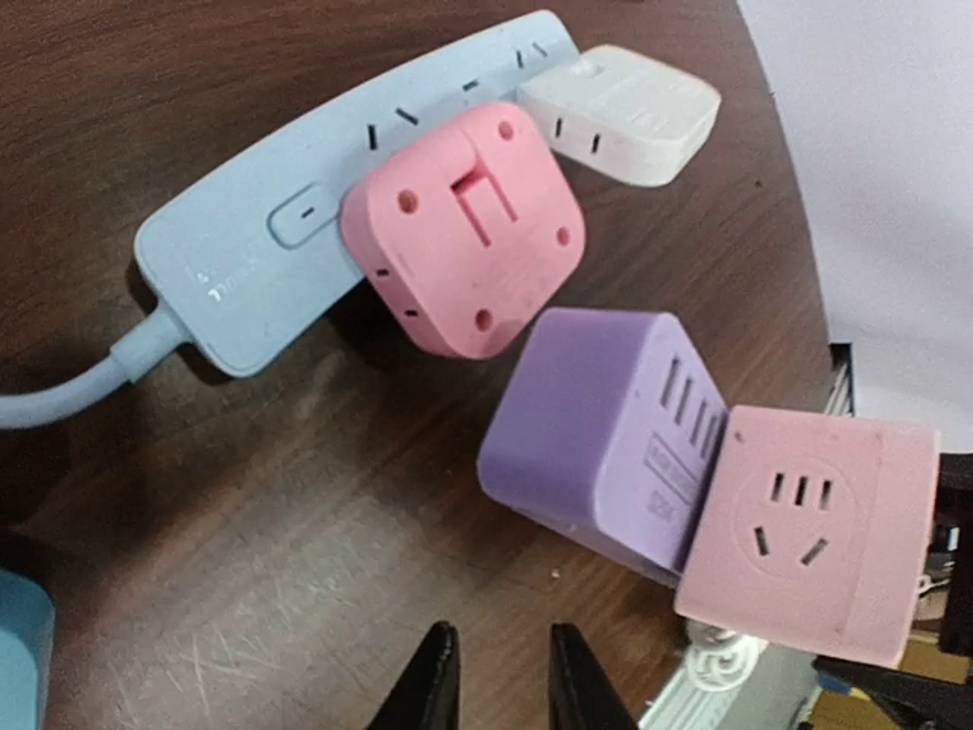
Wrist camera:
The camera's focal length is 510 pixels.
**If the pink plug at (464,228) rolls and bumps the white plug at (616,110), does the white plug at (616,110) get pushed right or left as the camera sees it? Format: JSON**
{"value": "right"}

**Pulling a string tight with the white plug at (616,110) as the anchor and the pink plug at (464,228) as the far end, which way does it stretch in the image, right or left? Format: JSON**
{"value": "left"}

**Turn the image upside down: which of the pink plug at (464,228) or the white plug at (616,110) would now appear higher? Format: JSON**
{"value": "the pink plug"}

